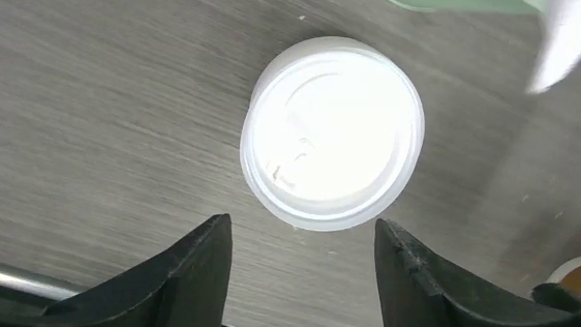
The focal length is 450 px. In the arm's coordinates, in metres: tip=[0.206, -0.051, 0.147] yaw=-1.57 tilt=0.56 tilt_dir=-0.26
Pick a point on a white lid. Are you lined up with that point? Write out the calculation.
White lid: pixel (335, 121)
Going straight down, the gripper lands at: (277, 158)
Gap right in the picture ~ 0.030 m
Gap up in the picture ~ 0.018 m
Picture right, in the arm's axes = (cos(yaw), sin(yaw)) = (cos(-1.57), sin(-1.57)) = (0.001, -1.000)
Picture up, in the arm's axes = (-sin(yaw), cos(yaw)) = (1.000, 0.001)
Move = gap right * picture right + gap up * picture up = 0.030 * (0.001, -1.000) + 0.018 * (1.000, 0.001) = (0.018, -0.030) m
Target = tip + move = (0.206, -0.051) + (0.018, -0.030) = (0.224, -0.081) m
Distance to move = sqrt(0.018**2 + (-0.030)**2) = 0.035 m
Lined up (within 0.02 m)? 0.035 >= 0.02, so no
